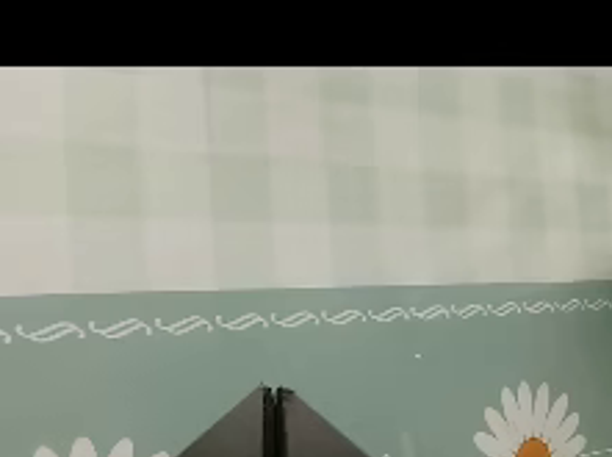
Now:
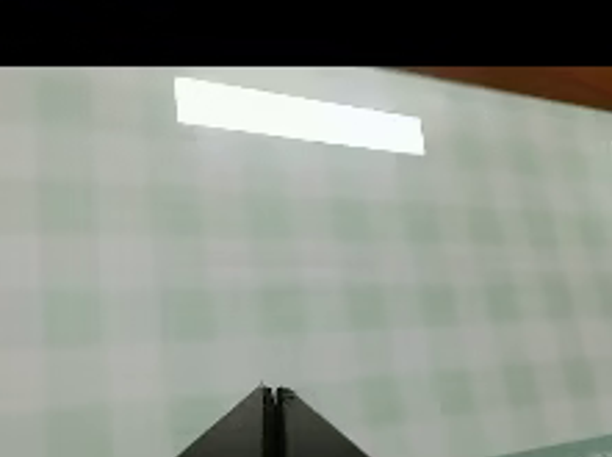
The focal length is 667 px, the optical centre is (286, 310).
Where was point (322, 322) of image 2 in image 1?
[383, 94]
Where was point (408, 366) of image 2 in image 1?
[471, 162]
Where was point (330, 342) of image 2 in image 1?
[390, 118]
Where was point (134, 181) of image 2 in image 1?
out of view
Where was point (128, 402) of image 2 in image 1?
[156, 148]
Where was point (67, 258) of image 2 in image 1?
out of view
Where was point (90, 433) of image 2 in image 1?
[109, 176]
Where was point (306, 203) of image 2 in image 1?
out of view
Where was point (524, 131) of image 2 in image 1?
out of view
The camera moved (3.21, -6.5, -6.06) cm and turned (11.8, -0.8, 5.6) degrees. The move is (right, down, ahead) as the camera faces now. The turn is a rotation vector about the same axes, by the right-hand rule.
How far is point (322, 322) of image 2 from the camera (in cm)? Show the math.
Same point in image 1: (383, 94)
Lens distortion: small
With the camera's turn undone = (383, 94) rotated by (-11.8, 0.8, -5.6) degrees = (374, 229)
Disparity in y = 229 - 322 = -93 px
Pixels from centre = 229 - 310 = -81 px
Depth = (focal length · move down - pixels from centre · move ahead) / disparity = (667 · (-6.5) - (-81) · (-6.06)) / (-93) = (-4335.5 - 490.86) / (-93) = -4826.36 / (-93) = 51.9 cm
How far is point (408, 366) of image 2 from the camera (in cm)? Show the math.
Same point in image 1: (471, 162)
Lens distortion: small
With the camera's turn undone = (471, 162) rotated by (-11.8, 0.8, -5.6) degrees = (468, 284)
Disparity in y = 284 - 366 = -82 px
Pixels from centre = 284 - 310 = -26 px
Depth = (focal length · move down - pixels from centre · move ahead) / disparity = (667 · (-6.5) - (-26) · (-6.06)) / (-82) = (-4335.5 - 157.56) / (-82) = -4493.06 / (-82) = 54.8 cm
